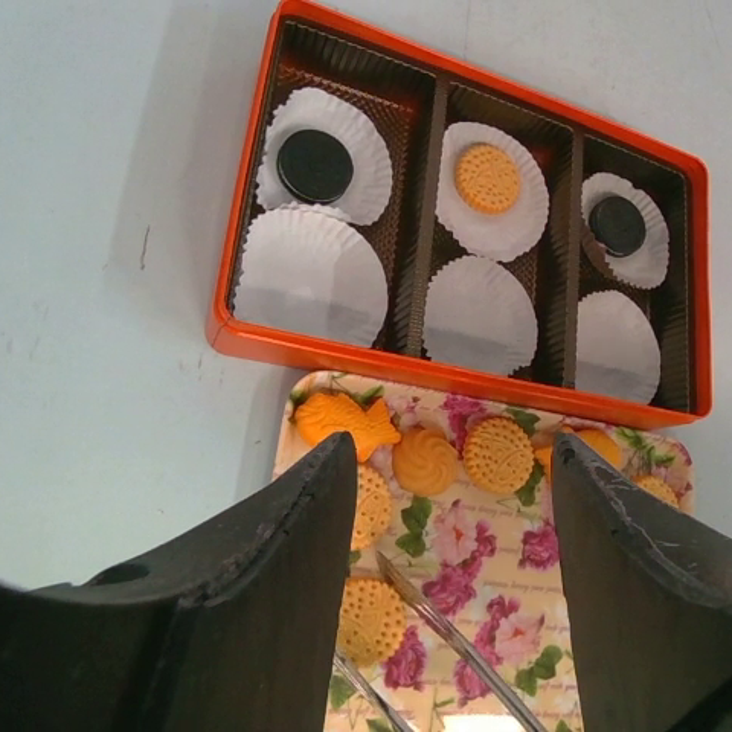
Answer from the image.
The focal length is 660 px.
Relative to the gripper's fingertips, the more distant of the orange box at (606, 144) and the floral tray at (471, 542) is the orange box.
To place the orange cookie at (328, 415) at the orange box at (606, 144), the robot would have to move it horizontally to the right in the image.
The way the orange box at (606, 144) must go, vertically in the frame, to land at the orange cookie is down.
